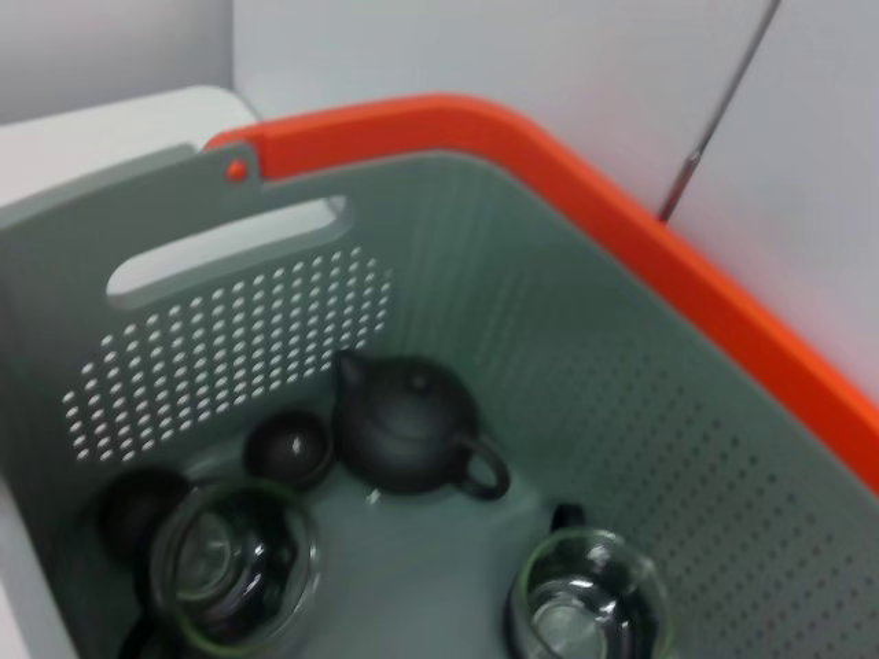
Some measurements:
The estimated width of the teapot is eight centimetres.
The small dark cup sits forty-five centimetres from the camera.
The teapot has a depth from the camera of forty-five centimetres.
